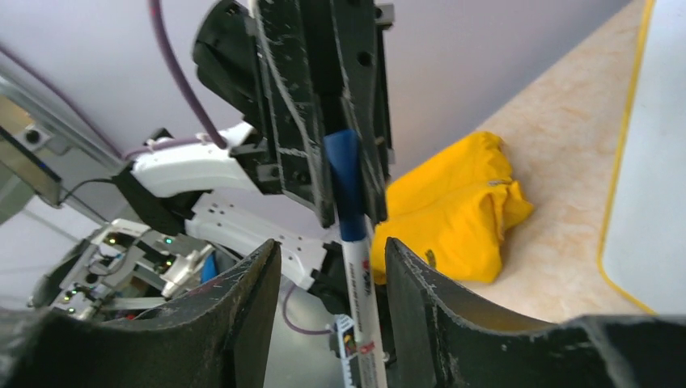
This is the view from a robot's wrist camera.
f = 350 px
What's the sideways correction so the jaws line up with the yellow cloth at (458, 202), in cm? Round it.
18 cm right
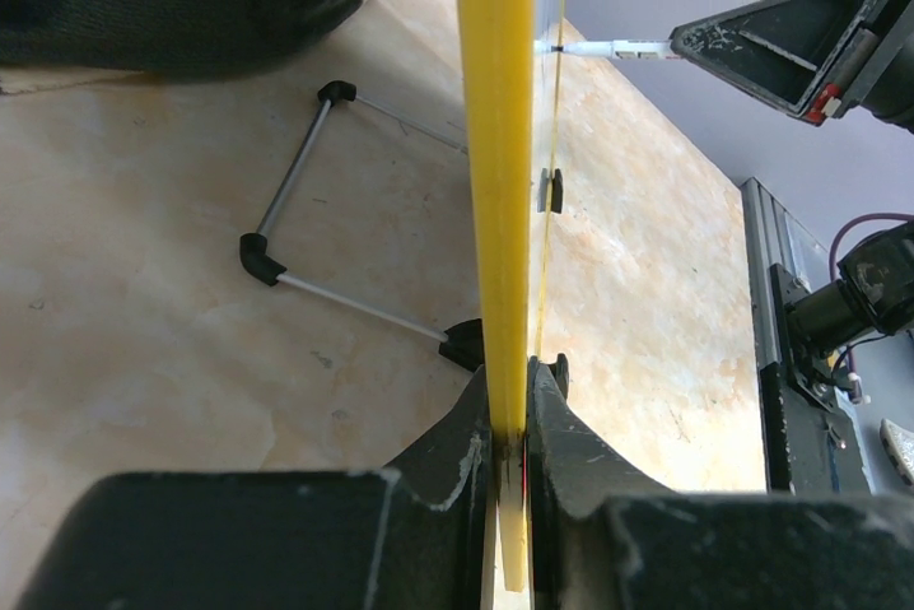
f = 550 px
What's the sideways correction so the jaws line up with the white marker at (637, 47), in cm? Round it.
7 cm right
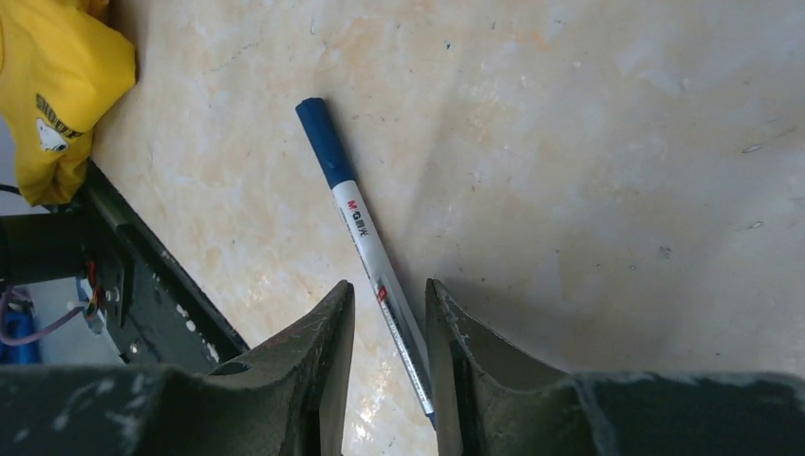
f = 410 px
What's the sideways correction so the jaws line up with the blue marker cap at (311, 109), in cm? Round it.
3 cm left
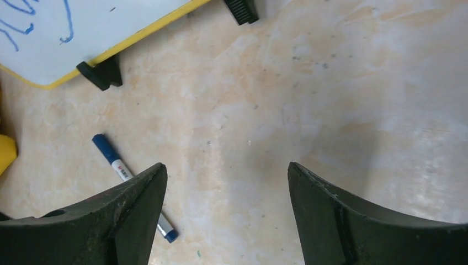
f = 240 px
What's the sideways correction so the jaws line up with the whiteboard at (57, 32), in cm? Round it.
15 cm left
